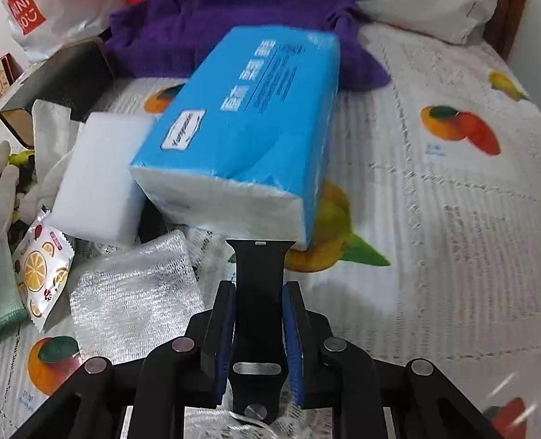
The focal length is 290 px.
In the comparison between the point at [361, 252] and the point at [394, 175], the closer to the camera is the point at [361, 252].
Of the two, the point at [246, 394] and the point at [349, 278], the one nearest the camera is the point at [246, 394].
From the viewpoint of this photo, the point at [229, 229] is 0.153m away.
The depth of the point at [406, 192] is 0.173m.
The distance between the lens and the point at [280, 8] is 0.325m.
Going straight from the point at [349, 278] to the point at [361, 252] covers 0.017m.
